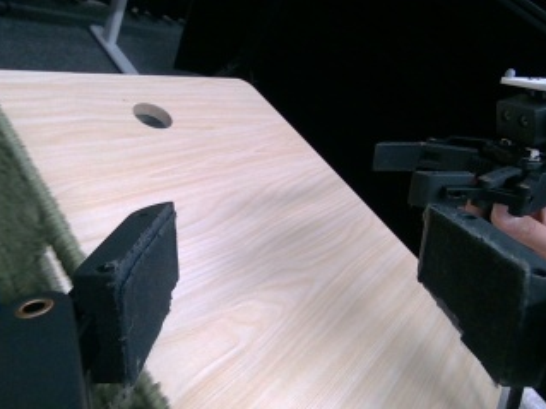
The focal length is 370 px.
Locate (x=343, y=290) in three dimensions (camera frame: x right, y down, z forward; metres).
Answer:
(0.080, 0.098, 0.426)

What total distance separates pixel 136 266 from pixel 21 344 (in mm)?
24

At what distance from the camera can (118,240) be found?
7.9 cm

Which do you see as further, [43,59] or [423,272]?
[43,59]

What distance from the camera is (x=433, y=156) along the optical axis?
0.319m

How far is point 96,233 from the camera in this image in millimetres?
317

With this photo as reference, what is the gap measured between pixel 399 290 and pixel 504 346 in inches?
17.02

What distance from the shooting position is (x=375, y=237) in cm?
53.7

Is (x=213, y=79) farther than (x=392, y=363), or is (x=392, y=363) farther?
(x=213, y=79)

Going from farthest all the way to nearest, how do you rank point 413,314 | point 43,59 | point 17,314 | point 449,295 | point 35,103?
point 43,59
point 413,314
point 35,103
point 449,295
point 17,314

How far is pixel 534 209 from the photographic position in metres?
0.256

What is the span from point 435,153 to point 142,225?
291 mm

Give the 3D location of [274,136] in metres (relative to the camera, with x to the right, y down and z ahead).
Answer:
(0.002, -0.108, 0.588)

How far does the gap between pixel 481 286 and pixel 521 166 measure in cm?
23.7

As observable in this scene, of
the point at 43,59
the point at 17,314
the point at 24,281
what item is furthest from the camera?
the point at 43,59

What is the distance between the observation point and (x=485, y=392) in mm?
429

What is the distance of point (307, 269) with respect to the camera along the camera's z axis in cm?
41.9

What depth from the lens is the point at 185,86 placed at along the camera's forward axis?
0.555m

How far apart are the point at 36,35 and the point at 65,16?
0.295 m

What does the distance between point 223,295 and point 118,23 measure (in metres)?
1.835

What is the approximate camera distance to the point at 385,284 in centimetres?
47.3

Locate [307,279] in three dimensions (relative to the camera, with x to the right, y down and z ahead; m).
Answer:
(0.037, 0.082, 0.408)

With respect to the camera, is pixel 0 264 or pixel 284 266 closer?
pixel 0 264
